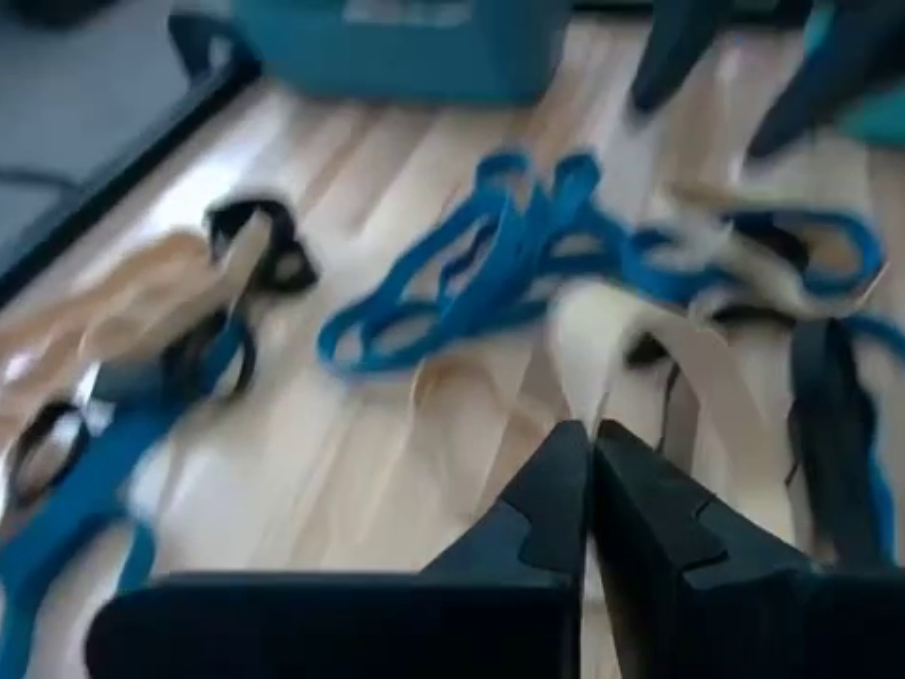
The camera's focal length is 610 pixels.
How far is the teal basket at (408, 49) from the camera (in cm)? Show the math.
Physical span ~ 23.8 cm
Edges: (255, 51), (560, 51)
Apparent span = 560 - 255 = 305 px
Depth = focal length * physical span / apparent span = 610 * 23.8 / 305 = 47.6 cm
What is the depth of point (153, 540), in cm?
26.4
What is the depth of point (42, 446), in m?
0.283
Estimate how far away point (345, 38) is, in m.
0.445
